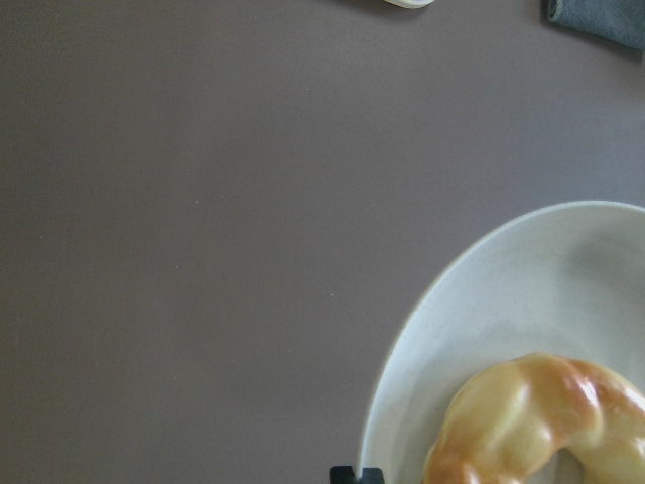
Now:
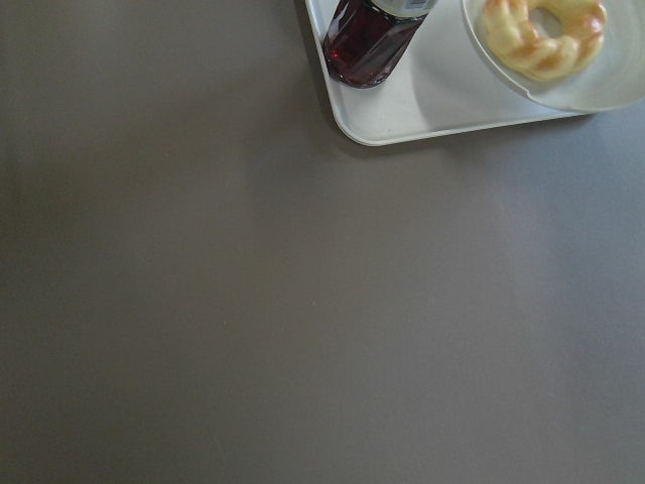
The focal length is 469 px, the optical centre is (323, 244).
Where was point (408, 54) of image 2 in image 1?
out of view
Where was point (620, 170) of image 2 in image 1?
[415, 78]
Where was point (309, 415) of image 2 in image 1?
out of view
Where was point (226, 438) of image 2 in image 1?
out of view
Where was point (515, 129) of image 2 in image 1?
out of view
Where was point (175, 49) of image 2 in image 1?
out of view
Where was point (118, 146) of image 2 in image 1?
out of view
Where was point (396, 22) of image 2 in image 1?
out of view
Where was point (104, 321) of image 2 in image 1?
out of view
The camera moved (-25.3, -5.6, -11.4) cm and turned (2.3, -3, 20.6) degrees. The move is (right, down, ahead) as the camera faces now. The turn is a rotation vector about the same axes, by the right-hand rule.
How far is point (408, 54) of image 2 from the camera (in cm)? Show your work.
Match in image 1: out of view, so can't triangulate
Depth ~ 43.3 cm
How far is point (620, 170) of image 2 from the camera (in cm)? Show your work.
Match in image 1: (415, 78)
Lens distortion: small
With the camera's turn undone = (415, 78) rotated by (-2.3, 3, -20.6) degrees = (378, 71)
Shift in x = 378 - 620 = -242 px
Pixels from centre = 378 - 323 = 55 px
Depth = (focal length * move right - pixels from centre * move ahead) / shift = (469 * (-25.3) - 55 * (-11.4)) / (-242) = (-11865.7 - (-627)) / (-242) = -11238.7 / (-242) = 46.4 cm
